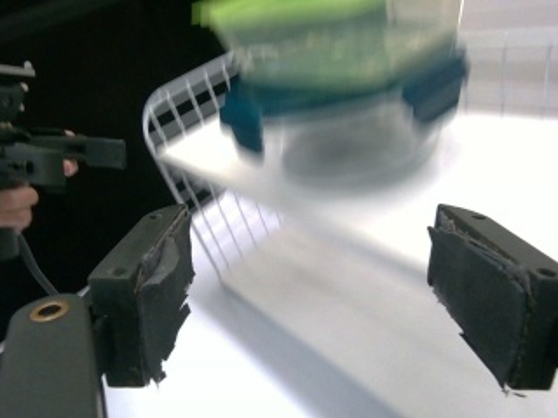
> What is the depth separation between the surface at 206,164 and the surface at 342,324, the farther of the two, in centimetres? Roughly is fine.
Roughly 6 cm farther from the camera.
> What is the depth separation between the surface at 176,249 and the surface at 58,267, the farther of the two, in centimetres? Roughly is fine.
Roughly 107 cm farther from the camera.
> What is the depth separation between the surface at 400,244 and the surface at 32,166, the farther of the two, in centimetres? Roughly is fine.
Roughly 7 cm farther from the camera.
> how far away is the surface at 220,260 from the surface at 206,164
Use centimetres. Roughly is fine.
Best guess: 23 cm.
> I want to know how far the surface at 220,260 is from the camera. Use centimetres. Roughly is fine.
About 52 cm from the camera.
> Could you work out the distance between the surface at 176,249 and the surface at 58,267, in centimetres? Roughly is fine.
I get 127 cm.
